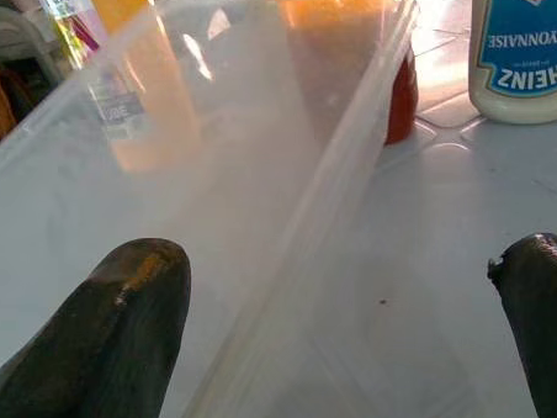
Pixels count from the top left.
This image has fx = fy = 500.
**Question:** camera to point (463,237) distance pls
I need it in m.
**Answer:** 0.175 m

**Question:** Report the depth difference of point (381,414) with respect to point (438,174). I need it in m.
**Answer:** -0.088 m

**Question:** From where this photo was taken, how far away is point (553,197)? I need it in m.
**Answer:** 0.181 m

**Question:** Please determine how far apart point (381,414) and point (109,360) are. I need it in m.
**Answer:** 0.085 m

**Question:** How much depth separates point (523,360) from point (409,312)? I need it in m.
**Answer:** 0.062 m

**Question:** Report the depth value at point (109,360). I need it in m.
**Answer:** 0.064 m

